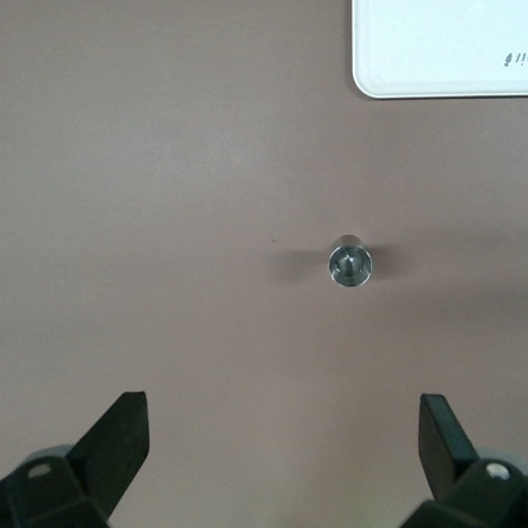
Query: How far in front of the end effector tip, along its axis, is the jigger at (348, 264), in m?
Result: ~0.350 metres
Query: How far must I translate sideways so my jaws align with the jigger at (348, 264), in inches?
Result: Right 2.0 inches
